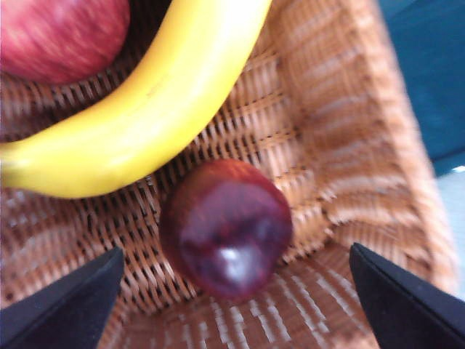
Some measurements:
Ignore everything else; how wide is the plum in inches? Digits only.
2
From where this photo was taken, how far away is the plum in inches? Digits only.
5
